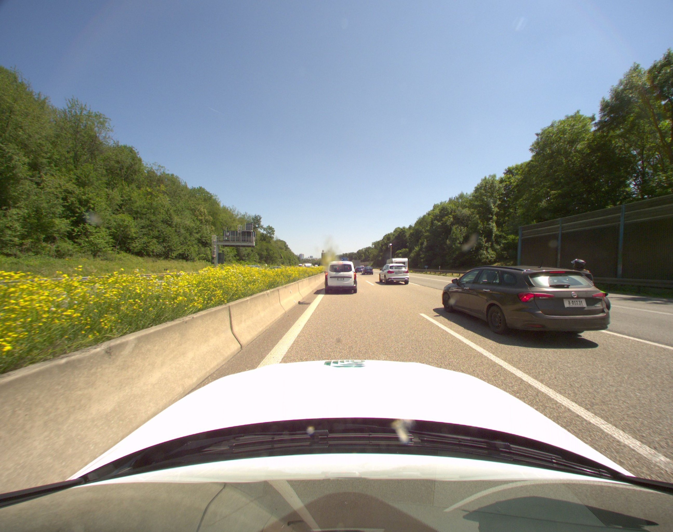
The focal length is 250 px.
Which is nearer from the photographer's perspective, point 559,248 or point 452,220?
point 559,248

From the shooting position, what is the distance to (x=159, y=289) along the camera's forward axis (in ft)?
10.8

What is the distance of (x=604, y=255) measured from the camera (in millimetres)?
15098

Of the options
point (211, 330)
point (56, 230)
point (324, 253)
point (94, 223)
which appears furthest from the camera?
point (324, 253)

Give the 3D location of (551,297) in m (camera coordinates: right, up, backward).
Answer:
(3.70, -0.57, -4.43)

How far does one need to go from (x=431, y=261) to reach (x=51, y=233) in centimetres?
6223

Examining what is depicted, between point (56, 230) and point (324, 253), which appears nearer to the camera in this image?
point (56, 230)

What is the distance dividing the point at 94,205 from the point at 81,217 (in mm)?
2196

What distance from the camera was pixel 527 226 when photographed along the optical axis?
21645mm

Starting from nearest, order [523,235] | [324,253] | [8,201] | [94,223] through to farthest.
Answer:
[523,235]
[8,201]
[94,223]
[324,253]

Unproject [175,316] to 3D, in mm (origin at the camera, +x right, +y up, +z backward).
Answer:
(-2192, -678, -3339)

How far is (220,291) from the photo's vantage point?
4519mm

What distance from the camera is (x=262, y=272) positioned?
809cm

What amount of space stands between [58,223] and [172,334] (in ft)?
121

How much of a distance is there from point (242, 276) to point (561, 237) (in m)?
22.1

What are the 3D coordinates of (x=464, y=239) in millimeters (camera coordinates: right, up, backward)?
(24203, 4870, -49360)

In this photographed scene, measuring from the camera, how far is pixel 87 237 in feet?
110

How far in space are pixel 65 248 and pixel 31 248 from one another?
234cm

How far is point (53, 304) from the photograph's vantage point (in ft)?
6.90

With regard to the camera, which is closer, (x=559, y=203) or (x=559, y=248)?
(x=559, y=248)

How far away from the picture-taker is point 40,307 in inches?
81.9

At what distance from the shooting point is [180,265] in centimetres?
4305

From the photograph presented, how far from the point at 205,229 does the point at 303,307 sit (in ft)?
211
